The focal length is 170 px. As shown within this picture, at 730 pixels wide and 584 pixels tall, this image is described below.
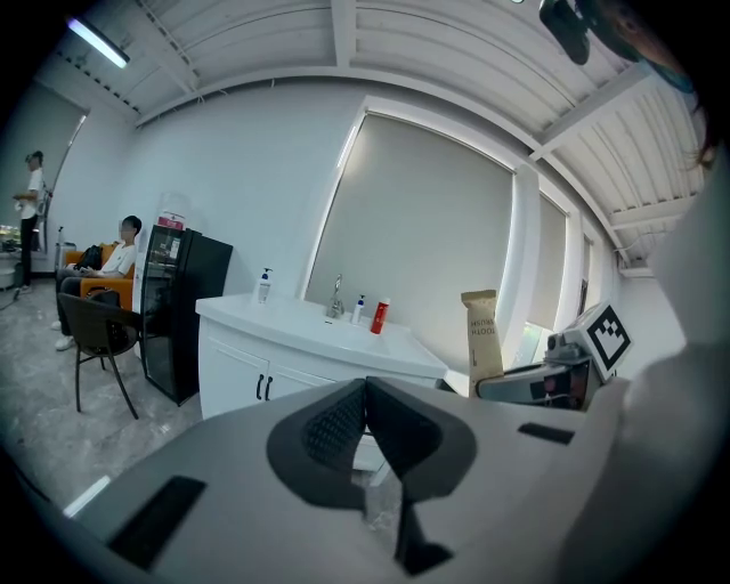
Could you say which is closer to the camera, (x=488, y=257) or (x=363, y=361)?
(x=363, y=361)

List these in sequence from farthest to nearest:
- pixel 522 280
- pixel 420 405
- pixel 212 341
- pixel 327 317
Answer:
pixel 522 280
pixel 327 317
pixel 212 341
pixel 420 405

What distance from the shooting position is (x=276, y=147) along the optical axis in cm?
96.3

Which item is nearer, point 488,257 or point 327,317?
point 327,317

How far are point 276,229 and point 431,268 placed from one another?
111.3 centimetres

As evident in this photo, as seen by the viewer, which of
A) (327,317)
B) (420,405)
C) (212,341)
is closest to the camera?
(420,405)

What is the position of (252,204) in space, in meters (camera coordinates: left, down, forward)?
(0.769, -0.603, 0.980)

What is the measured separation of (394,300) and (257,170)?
138.7 cm

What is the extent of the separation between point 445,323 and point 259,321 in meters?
1.23

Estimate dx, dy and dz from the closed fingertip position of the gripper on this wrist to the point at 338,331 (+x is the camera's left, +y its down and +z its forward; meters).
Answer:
(0.135, 0.128, 0.677)

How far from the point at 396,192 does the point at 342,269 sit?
2.371 ft

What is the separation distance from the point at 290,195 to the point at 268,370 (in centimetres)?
103.3

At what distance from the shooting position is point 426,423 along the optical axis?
58 millimetres

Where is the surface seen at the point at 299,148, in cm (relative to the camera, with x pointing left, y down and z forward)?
(47.1, -103.1, 97.5)

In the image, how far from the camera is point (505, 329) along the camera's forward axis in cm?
117.2

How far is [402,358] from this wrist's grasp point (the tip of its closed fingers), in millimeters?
551

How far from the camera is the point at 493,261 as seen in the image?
1257mm

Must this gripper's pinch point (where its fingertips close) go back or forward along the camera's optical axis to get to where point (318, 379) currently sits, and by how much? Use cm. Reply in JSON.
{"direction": "forward", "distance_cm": 46.3}

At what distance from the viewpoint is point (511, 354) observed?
3.852 feet

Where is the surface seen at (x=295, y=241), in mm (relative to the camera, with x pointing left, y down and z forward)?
(434, -323, 1013)

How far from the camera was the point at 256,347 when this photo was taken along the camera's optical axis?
55.1 cm

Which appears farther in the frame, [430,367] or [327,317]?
[327,317]

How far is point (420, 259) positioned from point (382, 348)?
2.557ft

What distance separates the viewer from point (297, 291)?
3.507 ft

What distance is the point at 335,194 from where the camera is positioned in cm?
117.1

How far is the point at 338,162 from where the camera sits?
1.02 metres

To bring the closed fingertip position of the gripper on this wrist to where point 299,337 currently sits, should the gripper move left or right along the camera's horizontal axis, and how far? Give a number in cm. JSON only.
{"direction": "left", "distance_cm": 23.3}
